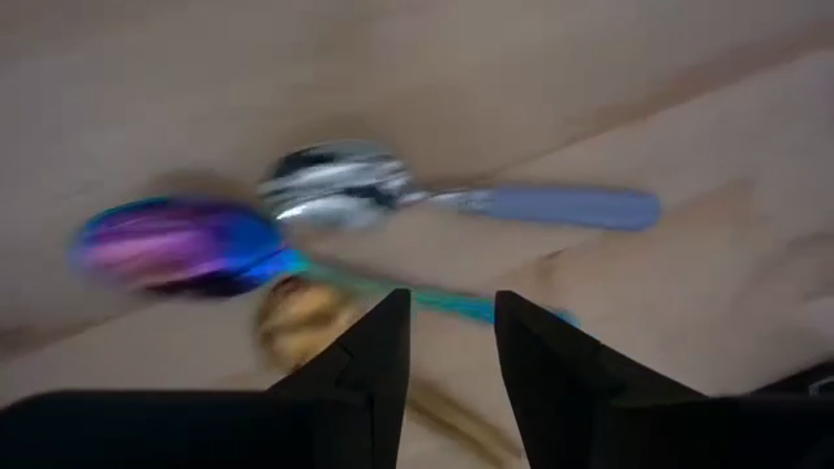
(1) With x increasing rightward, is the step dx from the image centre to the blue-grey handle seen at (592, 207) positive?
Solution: yes
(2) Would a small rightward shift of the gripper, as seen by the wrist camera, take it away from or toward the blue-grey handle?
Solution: toward
